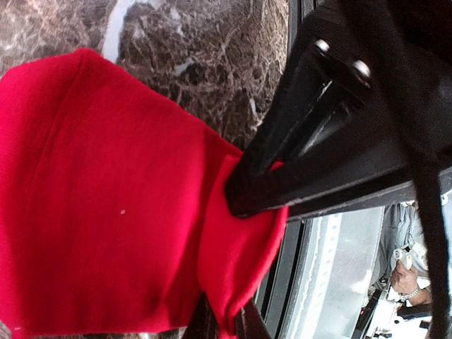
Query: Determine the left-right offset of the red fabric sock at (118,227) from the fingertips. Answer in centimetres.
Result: Close to 3.2 cm left.
